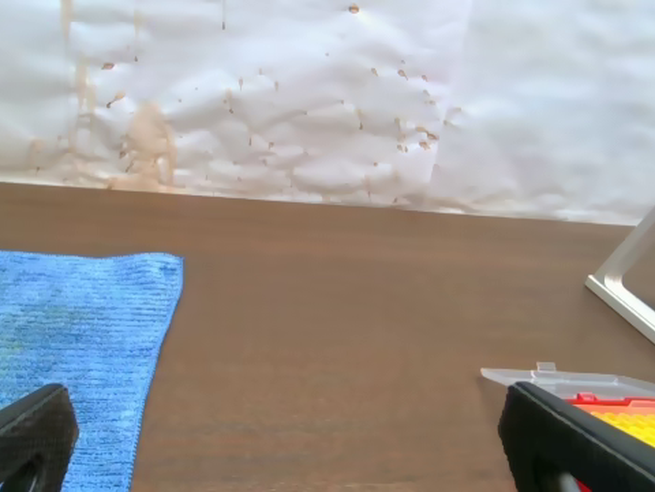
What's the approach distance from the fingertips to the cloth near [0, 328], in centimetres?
Looks like 19.8 cm.

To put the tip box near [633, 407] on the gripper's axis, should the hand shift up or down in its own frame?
Move the gripper down.

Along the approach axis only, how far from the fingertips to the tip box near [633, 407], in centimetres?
Roughly 12.3 cm.

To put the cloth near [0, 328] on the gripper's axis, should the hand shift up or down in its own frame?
Move the gripper down.

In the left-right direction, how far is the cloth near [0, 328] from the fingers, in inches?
9.2 in to the left, roughly.

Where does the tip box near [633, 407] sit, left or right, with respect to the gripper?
Right, judging by the image.

